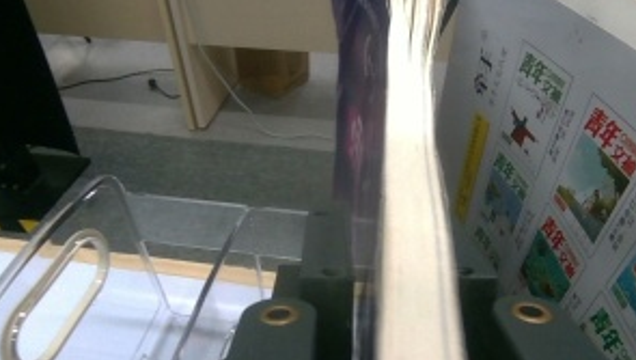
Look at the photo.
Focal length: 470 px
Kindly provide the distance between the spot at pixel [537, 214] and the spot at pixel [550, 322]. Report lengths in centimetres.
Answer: Roughly 8.1 centimetres.
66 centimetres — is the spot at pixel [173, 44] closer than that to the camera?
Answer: No
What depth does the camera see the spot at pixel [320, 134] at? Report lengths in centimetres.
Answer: I'd estimate 168.3 centimetres.
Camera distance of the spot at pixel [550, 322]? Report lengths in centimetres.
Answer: It's roughly 6.5 centimetres from the lens.
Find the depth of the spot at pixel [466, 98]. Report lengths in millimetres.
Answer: Close to 169 millimetres.
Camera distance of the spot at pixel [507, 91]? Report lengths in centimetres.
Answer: Estimated at 14.5 centimetres.
